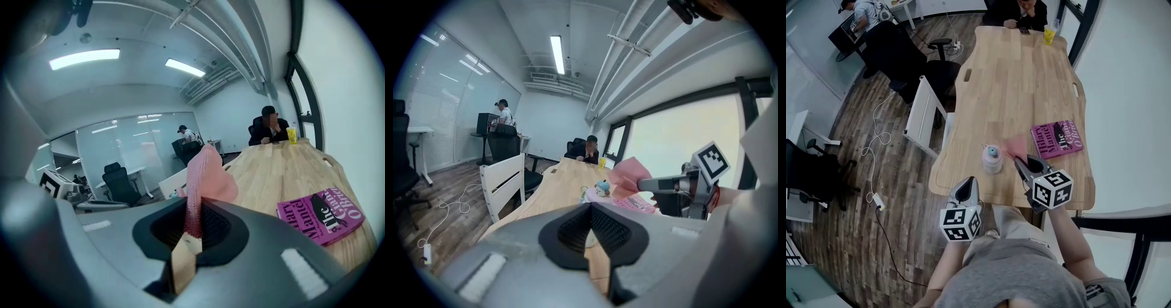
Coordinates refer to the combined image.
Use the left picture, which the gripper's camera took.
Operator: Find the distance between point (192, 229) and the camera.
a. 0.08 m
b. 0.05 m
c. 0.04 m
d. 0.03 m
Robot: a. 0.08 m
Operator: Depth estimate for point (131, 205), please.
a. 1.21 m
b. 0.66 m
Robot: a. 1.21 m
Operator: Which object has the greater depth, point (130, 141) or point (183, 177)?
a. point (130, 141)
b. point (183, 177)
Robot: a. point (130, 141)
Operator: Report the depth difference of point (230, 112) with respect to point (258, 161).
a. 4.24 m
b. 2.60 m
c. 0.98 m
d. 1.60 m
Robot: b. 2.60 m
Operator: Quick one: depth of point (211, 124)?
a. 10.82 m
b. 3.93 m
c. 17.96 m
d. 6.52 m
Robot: b. 3.93 m
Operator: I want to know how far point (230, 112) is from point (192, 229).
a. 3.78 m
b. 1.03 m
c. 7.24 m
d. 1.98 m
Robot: a. 3.78 m
